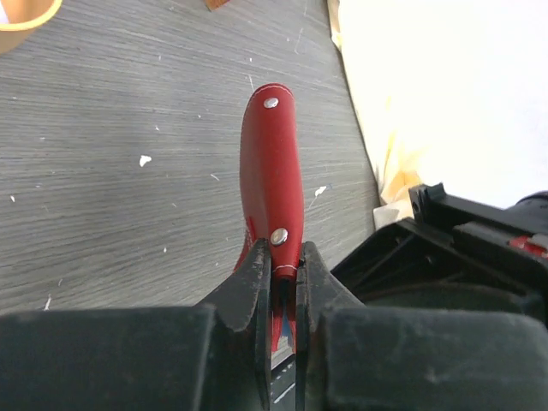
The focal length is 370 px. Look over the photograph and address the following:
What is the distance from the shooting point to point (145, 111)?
26.1 cm

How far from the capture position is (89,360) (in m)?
0.032

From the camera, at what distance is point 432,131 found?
0.652m

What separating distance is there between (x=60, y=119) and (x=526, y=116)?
2.094ft

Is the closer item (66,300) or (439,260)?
(439,260)

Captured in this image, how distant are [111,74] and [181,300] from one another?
0.524 ft

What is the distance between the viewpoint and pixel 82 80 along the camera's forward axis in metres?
0.229

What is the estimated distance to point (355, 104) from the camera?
54.4 cm

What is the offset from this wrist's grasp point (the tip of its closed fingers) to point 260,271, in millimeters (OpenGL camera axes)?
(-7, 0, 42)

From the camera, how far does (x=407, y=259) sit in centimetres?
18.3

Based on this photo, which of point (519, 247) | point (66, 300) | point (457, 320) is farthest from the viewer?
point (66, 300)

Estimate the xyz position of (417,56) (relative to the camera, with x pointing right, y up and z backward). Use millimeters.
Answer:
(257, 267, -649)

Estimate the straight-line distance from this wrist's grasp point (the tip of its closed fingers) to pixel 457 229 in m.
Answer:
0.076

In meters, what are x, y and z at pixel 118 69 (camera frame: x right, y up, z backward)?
(-0.103, 0.090, -0.249)

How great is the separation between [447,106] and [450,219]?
1.748ft

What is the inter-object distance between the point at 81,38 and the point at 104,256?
0.442ft

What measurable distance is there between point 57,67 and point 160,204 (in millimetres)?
101

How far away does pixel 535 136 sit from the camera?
1.854ft

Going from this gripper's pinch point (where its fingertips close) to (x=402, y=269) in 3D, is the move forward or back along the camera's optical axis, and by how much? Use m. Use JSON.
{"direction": "forward", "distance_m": 0.034}

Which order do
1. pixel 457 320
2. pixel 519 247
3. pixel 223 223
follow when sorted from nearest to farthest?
1. pixel 457 320
2. pixel 519 247
3. pixel 223 223

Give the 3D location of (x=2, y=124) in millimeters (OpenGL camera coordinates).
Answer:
(-138, 41, -192)

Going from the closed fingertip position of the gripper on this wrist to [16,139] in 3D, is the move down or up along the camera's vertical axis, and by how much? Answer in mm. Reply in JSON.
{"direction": "up", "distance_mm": 53}

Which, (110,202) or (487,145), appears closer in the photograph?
(110,202)

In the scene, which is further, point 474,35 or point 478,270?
point 474,35

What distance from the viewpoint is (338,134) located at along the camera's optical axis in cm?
49.8

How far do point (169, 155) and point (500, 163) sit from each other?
22.00 inches

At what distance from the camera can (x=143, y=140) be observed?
257mm
